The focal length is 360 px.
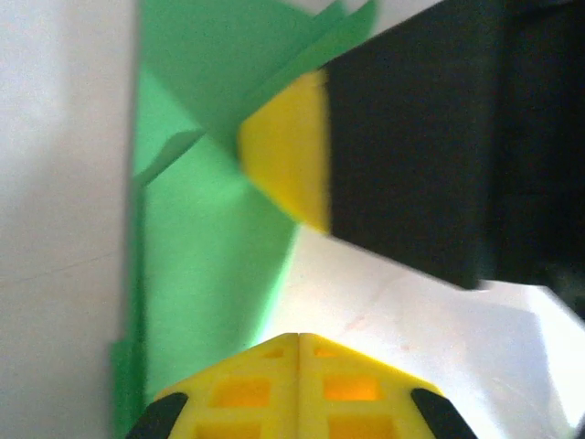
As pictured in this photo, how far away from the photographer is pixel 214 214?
10.5 cm

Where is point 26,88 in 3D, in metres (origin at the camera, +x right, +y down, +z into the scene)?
(-0.058, -0.028, 0.077)

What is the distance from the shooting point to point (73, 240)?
84 mm

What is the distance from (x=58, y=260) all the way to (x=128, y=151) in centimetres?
3.0

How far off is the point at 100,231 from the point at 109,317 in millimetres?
22

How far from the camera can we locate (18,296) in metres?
0.078

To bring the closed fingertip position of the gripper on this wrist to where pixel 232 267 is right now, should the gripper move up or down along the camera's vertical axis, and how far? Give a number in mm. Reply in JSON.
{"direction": "up", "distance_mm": 20}

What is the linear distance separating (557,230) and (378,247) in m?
0.035

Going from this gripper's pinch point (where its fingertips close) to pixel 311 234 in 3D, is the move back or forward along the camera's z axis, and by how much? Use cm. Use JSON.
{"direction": "forward", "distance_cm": 3.3}

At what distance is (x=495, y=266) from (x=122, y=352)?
9.2 cm

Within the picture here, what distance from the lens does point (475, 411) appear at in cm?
20.6

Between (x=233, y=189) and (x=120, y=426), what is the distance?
0.228 feet

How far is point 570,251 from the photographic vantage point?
0.069 metres

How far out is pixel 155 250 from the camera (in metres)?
0.095

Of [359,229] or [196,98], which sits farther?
[196,98]

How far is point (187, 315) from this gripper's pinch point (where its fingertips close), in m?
0.033

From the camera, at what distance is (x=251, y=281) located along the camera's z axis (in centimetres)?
11.3

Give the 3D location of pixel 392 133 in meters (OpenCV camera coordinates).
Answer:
(0.019, -0.016, 0.068)

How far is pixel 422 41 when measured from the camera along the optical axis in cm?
6.3

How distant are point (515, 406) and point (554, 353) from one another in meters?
0.072

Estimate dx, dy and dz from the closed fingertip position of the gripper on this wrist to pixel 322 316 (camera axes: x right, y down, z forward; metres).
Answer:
(0.009, 0.001, 0.038)

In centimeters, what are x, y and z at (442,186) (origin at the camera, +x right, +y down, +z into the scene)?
(2.8, -0.6, 6.7)

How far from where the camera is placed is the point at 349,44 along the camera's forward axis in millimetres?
133

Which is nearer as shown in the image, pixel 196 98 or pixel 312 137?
pixel 312 137
